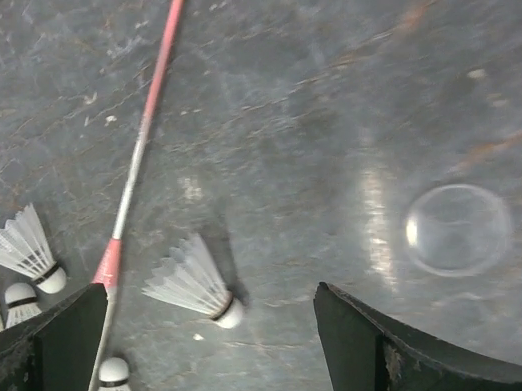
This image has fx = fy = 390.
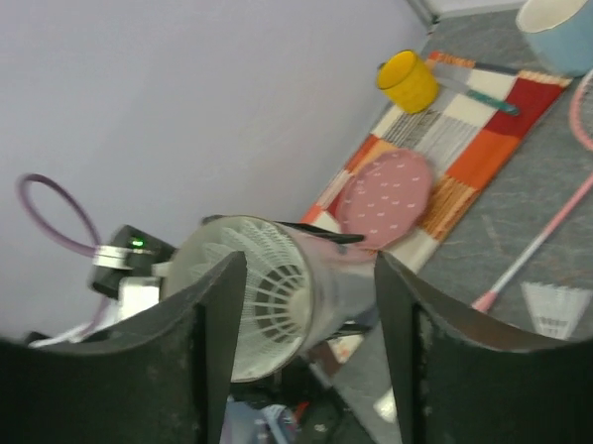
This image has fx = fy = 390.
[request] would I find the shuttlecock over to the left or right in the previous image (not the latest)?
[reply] Left.
